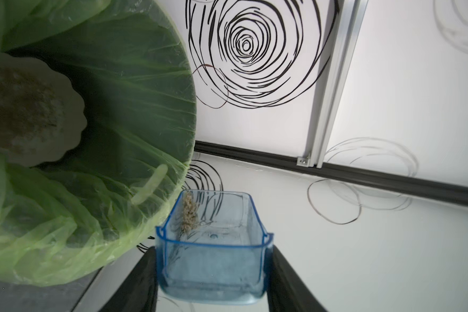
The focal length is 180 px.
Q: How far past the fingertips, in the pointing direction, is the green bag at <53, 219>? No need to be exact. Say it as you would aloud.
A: Two centimetres
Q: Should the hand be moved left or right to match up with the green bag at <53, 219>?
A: Left
